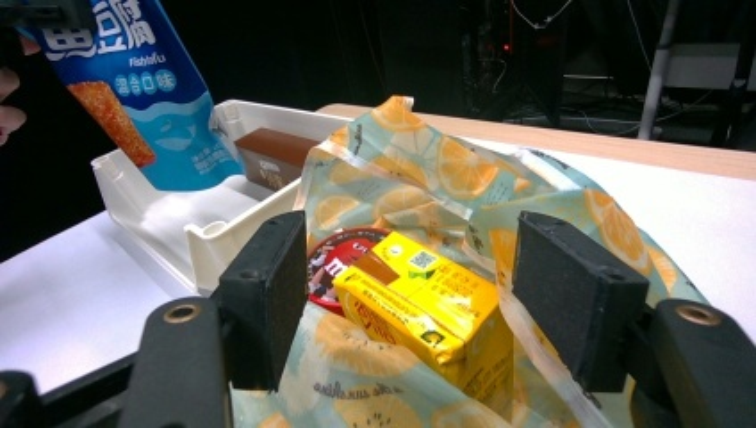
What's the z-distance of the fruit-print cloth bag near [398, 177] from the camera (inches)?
About 9.3 in
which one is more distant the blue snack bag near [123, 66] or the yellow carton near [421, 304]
The blue snack bag
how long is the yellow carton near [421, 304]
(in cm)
About 7.8 cm
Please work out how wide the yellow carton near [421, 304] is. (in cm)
About 3.8 cm
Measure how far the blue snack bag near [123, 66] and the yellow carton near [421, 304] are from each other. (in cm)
About 31.4 cm
